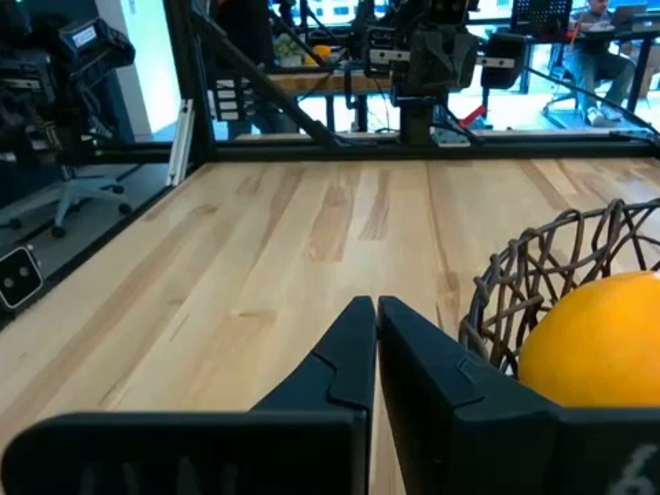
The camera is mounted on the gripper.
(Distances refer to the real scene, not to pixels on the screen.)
Between the point at (244,300) and the point at (173,233), the distance is eighteen centimetres.
Between the point at (398,191) and the point at (244,300), the one that lies farther from the camera is the point at (398,191).
The point at (242,304) lies at roughly forty centimetres from the camera.
The distance from the point at (55,343) to the point at (252,311) is sixteen centimetres.
The point at (252,311) sits thirty-nine centimetres from the camera.
